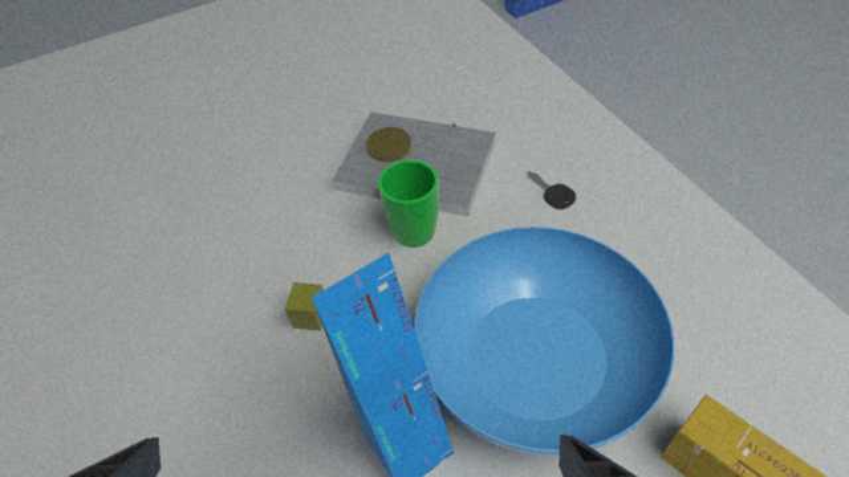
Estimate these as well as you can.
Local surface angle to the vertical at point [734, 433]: 90 degrees
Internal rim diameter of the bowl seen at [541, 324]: 17.6 cm
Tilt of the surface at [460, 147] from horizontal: 0 degrees
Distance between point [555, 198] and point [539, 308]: 12.4 cm
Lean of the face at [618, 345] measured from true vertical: 59 degrees
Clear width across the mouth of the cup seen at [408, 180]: 4.4 cm
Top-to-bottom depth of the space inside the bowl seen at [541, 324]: 4.5 cm
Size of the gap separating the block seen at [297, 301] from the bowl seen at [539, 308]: 8.5 cm
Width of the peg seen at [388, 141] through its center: 4.4 cm
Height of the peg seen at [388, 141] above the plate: 0.6 cm
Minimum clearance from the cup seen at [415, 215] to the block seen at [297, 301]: 8.0 cm
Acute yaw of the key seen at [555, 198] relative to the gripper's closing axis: 53 degrees
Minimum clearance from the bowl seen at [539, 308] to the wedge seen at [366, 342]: 0.4 cm
